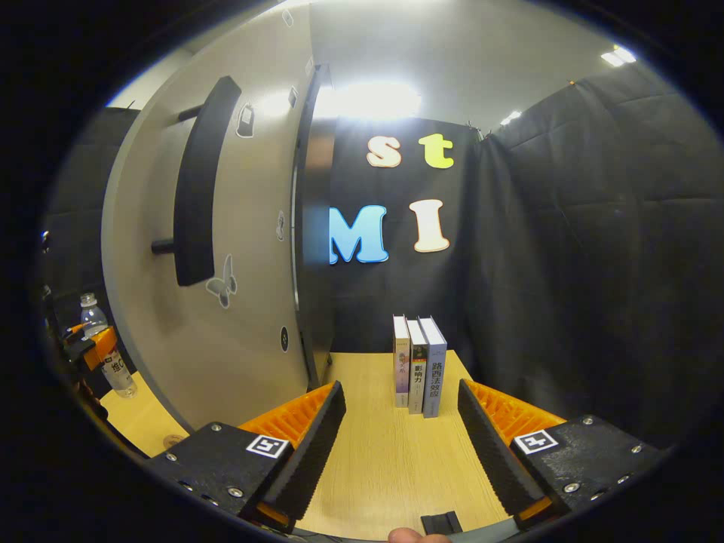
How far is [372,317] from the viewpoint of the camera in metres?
0.97

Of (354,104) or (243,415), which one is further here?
(354,104)

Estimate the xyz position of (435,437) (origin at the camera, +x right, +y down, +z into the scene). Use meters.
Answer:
(0.144, 0.413, 0.388)

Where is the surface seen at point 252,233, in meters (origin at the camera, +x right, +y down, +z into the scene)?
(-0.127, -0.049, 0.251)

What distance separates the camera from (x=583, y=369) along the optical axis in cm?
42.5

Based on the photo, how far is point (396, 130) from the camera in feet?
3.84

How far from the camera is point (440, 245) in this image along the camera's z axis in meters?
1.02

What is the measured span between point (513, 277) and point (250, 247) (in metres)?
0.90

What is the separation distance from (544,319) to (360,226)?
845mm

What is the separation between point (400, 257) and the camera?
3.321 ft

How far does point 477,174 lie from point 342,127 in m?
0.83

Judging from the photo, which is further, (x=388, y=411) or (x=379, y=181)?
(x=379, y=181)

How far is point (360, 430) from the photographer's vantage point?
1.420 feet

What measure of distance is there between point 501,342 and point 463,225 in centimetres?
62.4

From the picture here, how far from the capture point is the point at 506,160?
86.3 centimetres

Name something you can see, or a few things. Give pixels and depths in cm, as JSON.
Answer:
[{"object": "open cabinet door", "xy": [231, 249], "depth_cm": 20.2}]

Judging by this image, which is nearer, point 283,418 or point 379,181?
point 283,418

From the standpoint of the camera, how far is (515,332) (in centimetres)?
73.9
